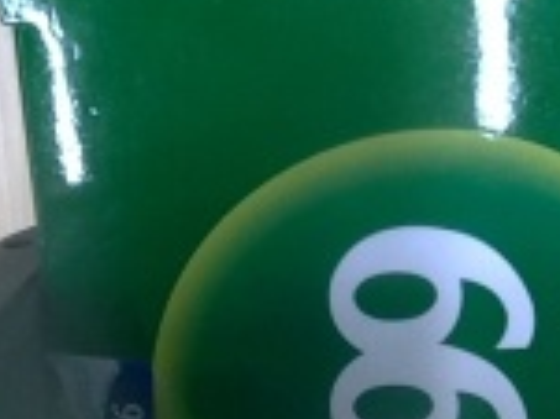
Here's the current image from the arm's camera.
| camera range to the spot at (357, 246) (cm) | 7.6 |
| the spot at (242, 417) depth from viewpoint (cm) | 8.2 |
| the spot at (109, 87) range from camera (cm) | 7.6 |
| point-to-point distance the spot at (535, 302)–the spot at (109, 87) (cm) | 4.5 |
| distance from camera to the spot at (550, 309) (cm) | 7.6 |
